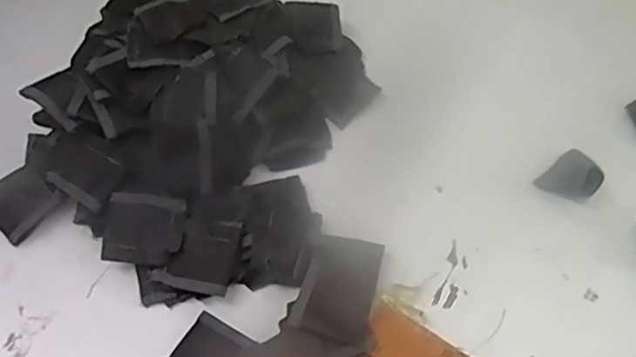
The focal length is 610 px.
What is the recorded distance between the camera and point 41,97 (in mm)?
439

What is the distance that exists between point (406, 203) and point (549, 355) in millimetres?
141

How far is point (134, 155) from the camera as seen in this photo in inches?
16.97

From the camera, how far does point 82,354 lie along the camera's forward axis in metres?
0.400

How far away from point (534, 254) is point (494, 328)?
0.067 metres

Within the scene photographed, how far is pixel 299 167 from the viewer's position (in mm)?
460

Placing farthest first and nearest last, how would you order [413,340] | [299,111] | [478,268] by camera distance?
[299,111] > [478,268] > [413,340]

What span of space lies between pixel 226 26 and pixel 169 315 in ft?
0.745

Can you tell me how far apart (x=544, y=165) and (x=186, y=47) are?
0.954ft

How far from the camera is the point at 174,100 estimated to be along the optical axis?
0.442 metres

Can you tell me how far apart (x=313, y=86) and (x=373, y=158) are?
7.6 cm

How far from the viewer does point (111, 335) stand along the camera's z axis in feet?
1.330

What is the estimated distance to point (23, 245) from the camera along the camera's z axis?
0.438m

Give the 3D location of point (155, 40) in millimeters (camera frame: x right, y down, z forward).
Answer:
(-126, -107, 470)

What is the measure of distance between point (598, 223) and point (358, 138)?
0.187 metres

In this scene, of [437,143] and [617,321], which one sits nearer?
[617,321]

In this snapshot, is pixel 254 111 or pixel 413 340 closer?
pixel 413 340

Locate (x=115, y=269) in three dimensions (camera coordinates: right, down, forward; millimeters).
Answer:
(-141, 64, 424)

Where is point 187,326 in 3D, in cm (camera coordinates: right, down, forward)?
(-8.6, 9.8, 40.3)

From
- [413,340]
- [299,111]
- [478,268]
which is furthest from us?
[299,111]

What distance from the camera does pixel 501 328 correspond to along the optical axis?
39.8cm

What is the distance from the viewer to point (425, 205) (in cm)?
45.1
